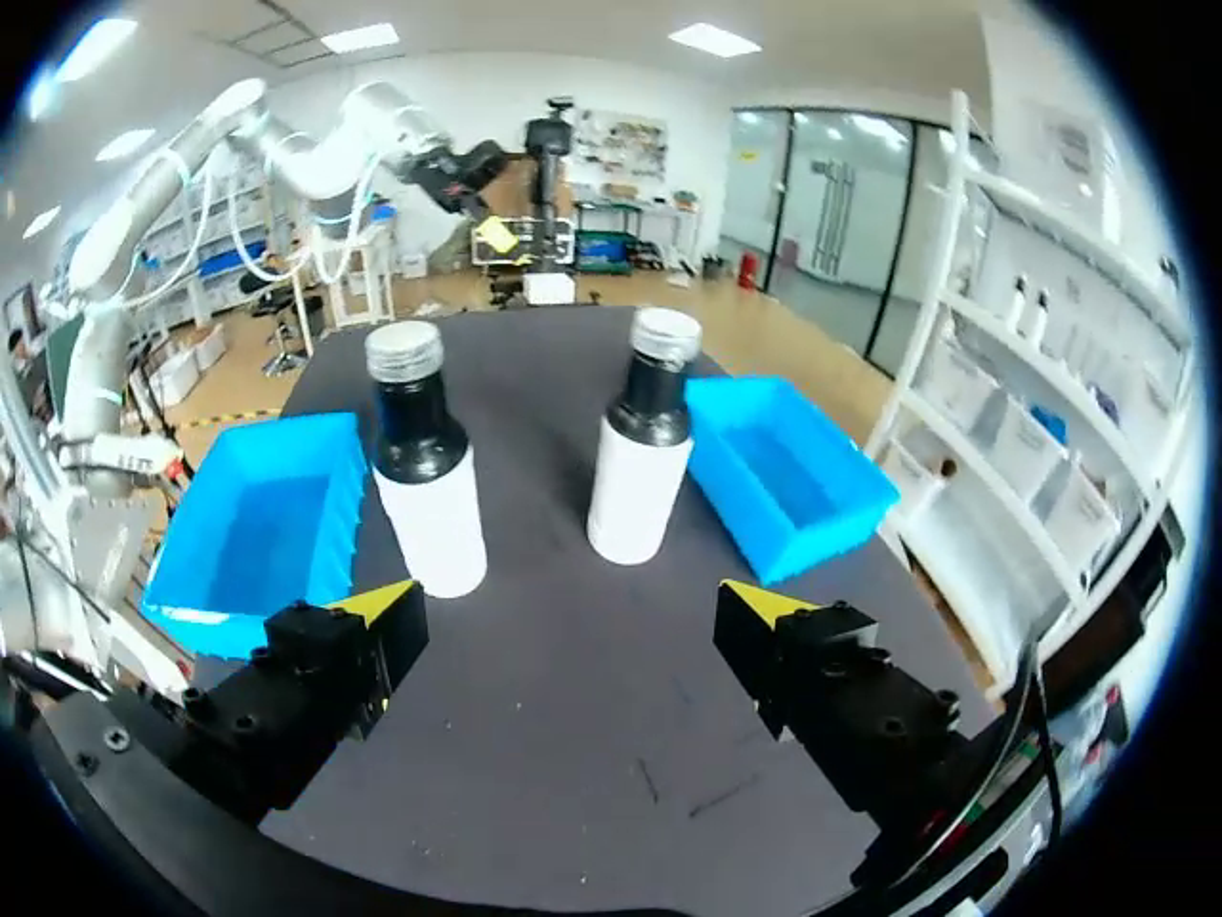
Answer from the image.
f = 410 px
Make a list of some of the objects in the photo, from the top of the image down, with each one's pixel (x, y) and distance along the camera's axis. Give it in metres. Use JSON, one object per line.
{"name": "red fire extinguisher", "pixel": [749, 264], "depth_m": 3.994}
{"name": "white storage bin", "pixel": [415, 266], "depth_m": 3.460}
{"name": "black stool", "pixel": [273, 304], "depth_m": 1.790}
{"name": "black and white bottle", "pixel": [646, 440], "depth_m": 0.252}
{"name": "black and white bottle", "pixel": [424, 465], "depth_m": 0.207}
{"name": "white storage bin", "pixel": [919, 488], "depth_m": 1.119}
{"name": "blue plastic bin", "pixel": [793, 491], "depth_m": 0.409}

